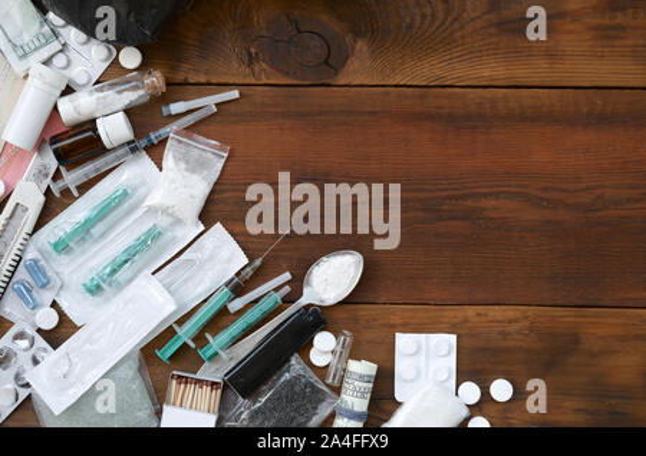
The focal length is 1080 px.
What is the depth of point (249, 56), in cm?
71.6
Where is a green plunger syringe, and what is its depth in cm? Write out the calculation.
Location: (211, 309)
Opposite edges: (160, 357), (284, 234)
Size in pixels = √((284 − 160)² + (357 − 234)²) = 175 px
True size ≈ 11.6 cm
Depth = focal length × true size ÷ size in pixels = 1080 × 11.6 ÷ 175 = 71.6 cm
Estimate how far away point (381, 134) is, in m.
0.720
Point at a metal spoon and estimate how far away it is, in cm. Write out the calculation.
Location: (283, 316)
Opposite edges: (198, 373), (362, 257)
Size in pixels = √((362 − 198)² + (373 − 257)²) = 201 px
True size ≈ 13.3 cm
Depth = focal length × true size ÷ size in pixels = 1080 × 13.3 ÷ 201 = 71.5 cm
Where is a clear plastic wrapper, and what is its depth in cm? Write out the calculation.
Location: (101, 344)
Opposite edges: (42, 397), (164, 288)
Size in pixels = √((164 − 42)² + (397 − 288)²) = 164 px
True size ≈ 10.7 cm
Depth = focal length × true size ÷ size in pixels = 1080 × 10.7 ÷ 164 = 70.5 cm
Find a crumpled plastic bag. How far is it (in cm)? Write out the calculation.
Location: (280, 400)
Opposite edges: (220, 415), (330, 390)
Size in pixels = √((330 − 220)² + (415 − 390)²) = 113 px
True size ≈ 7.5 cm
Depth = focal length × true size ÷ size in pixels = 1080 × 7.5 ÷ 113 = 71.7 cm
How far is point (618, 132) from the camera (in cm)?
72.6
